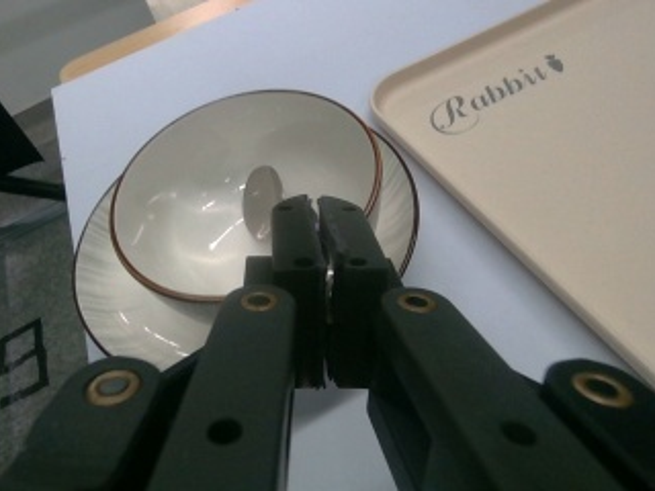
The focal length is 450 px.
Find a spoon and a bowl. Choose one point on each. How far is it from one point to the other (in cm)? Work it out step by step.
Spoon: at (265, 189), depth ≈ 22.5 cm
Bowl: at (187, 219), depth ≈ 22.3 cm
Difference in the image plane ≈ 4.2 cm
Depth difference = 22.5 − 22.3 = 0.2 cm
Straight-line distance = √(difference in the image plane² + depth difference²) = √(4.2² + 0.2²) = 4.2 cm
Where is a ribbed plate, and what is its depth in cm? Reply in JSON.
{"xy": [103, 297], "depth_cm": 22.8}
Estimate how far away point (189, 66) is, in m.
0.399
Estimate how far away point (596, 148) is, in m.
0.243
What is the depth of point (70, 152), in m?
0.357
